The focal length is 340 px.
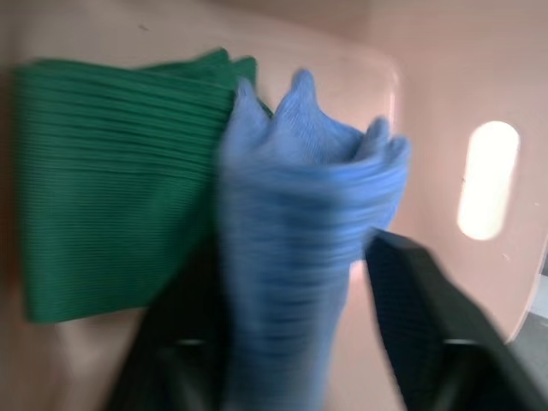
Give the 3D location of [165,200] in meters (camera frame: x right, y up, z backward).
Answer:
(-0.033, 0.001, -0.104)

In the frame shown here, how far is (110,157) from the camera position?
0.10m

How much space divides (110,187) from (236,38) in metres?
0.09

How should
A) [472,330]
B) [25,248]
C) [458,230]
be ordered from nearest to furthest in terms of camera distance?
[472,330], [25,248], [458,230]

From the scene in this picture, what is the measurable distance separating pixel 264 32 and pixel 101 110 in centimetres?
9.3

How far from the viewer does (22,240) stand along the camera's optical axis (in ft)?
0.30

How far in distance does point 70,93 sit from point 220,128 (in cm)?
4.3

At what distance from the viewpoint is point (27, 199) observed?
0.302ft

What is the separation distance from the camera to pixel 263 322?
69mm

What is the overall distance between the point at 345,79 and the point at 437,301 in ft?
0.52

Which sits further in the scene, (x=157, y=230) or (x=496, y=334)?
(x=157, y=230)

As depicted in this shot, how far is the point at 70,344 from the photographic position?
0.399ft

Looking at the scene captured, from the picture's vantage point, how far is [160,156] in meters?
0.10

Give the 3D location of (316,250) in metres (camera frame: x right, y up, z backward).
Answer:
(0.009, -0.010, -0.071)

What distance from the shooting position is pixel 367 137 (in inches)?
4.71

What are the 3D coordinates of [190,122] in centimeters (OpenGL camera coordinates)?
(-2.5, 2.5, -10.2)

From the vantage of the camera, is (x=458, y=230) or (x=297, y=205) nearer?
(x=297, y=205)

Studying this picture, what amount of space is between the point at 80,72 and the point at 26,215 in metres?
0.04

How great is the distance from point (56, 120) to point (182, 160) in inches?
1.38

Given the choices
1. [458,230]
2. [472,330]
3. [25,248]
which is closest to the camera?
[472,330]

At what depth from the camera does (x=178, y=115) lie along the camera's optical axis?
101 millimetres

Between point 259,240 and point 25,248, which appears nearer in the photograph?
point 259,240

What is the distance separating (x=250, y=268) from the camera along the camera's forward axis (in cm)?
6.9
